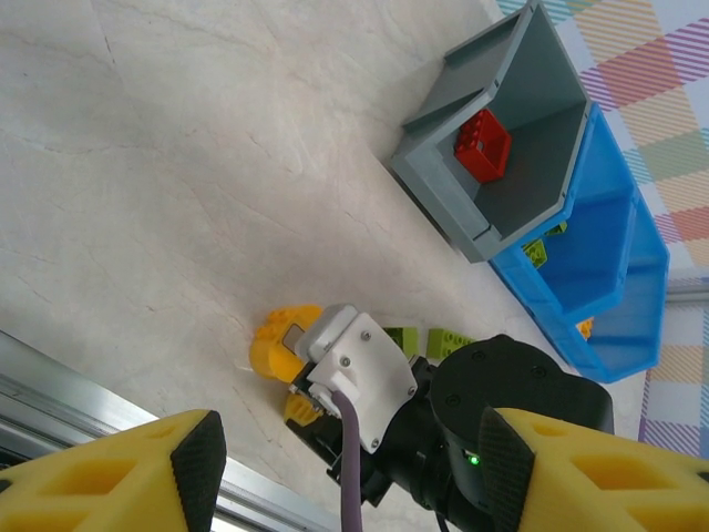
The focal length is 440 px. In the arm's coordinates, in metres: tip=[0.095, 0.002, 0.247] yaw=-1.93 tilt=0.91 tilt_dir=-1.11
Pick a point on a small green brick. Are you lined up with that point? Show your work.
Small green brick: at (444, 340)
Spot straight below the gripper: (101, 371)
Offset right in the image ≈ 0.312 m
Offset up in the image ≈ 0.017 m
Image right, in the arm's axes = (cos(yaw), sin(yaw)) = (cos(-1.93), sin(-1.93)) = (-0.352, -0.936)
Image up, in the arm's axes = (-sin(yaw), cos(yaw)) = (0.936, -0.352)
Move = offset right × image right + offset up × image up = 0.312 × (-0.352, -0.936) + 0.017 × (0.936, -0.352) = (-0.094, -0.298) m
New position = tip + move = (0.095, 0.002) + (-0.094, -0.298) = (0.001, -0.296) m
Distance to move = √((-0.094)² + (-0.298)²) = 0.312 m
Lined up (within 0.02 m)? 0.312 ≥ 0.02, so no
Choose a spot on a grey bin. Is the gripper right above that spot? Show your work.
Grey bin: at (505, 63)
Spot straight below the gripper: (101, 371)
Offset right in the image ≈ 0.289 m
Offset up in the image ≈ 0.272 m
Image right, in the arm's axes = (cos(yaw), sin(yaw)) = (cos(-1.93), sin(-1.93)) = (-0.352, -0.936)
Image up, in the arm's axes = (-sin(yaw), cos(yaw)) = (0.936, -0.352)
Move = offset right × image right + offset up × image up = 0.289 × (-0.352, -0.936) + 0.272 × (0.936, -0.352) = (0.153, -0.366) m
New position = tip + move = (0.095, 0.002) + (0.153, -0.366) = (0.248, -0.364) m
Distance to move = √(0.153² + (-0.366)²) = 0.397 m
Lined up (within 0.02 m)? 0.397 ≥ 0.02, so no
